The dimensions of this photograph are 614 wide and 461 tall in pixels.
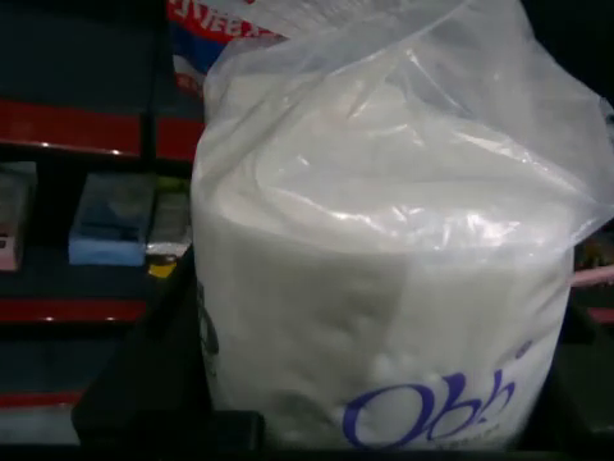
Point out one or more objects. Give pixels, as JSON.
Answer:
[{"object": "held tissue pack", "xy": [397, 256]}]

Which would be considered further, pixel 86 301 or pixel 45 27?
pixel 86 301

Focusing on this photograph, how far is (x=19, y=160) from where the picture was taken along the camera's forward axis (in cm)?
76.9

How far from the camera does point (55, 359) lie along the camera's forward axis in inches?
39.31

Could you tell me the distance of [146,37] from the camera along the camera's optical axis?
45.5 centimetres

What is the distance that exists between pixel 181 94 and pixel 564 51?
2.261 ft

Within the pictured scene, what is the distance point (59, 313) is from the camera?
2.308ft

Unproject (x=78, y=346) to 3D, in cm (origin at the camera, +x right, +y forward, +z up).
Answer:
(-54.5, 101.9, -27.7)

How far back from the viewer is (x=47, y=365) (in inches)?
38.97

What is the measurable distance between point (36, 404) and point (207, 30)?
39.39 inches

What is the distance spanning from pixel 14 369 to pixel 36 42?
0.850 meters

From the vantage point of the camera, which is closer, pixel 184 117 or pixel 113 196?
pixel 184 117

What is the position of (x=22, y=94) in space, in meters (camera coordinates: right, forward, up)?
(-0.247, 0.371, 0.119)

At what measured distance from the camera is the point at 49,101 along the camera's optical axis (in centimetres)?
37.5

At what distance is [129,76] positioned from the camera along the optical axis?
0.416m

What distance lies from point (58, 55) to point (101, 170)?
410 millimetres

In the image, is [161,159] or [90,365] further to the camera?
[90,365]

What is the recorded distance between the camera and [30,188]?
75.0 centimetres
